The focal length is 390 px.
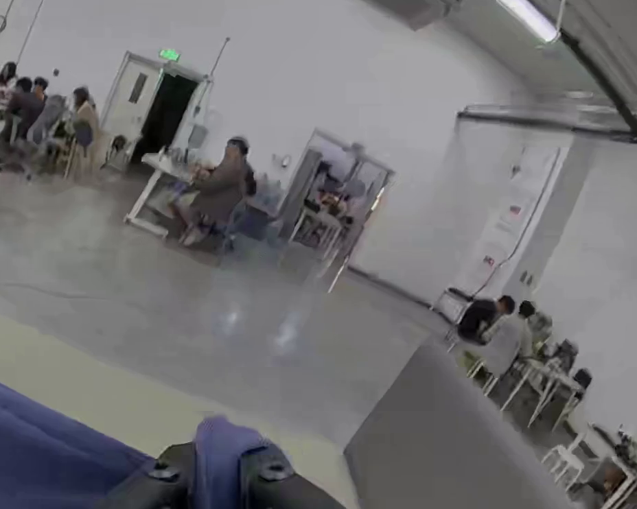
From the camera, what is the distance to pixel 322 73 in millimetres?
6436

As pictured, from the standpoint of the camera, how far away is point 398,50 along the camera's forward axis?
21.640ft

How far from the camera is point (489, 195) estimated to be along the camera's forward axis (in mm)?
7696

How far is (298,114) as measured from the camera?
6.547m

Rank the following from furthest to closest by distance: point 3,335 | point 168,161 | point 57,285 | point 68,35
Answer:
1. point 68,35
2. point 168,161
3. point 57,285
4. point 3,335

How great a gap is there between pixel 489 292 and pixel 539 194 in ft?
6.817

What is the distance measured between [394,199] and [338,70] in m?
2.544

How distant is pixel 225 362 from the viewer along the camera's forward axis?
8.096ft

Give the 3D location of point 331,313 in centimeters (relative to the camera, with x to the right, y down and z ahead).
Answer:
(17.1, 70.1, 465.8)

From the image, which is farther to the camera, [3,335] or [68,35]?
[68,35]

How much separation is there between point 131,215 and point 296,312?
2086 mm

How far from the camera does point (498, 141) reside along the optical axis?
24.402ft

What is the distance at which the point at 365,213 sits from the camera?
24.149ft

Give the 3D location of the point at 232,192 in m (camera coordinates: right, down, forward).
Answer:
(-0.877, -0.653, 3.959)

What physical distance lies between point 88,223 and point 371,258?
211.34 inches

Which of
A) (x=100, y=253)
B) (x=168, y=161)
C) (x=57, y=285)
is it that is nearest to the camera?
(x=57, y=285)

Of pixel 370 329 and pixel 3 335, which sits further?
pixel 370 329

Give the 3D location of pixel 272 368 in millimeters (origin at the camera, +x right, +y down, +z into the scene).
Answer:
(-310, 823, 2727)

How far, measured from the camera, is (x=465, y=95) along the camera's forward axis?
277.94 inches

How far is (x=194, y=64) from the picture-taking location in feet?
19.366

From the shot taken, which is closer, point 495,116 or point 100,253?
point 100,253

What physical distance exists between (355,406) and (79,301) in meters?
2.124

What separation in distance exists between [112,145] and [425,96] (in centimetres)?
571.9
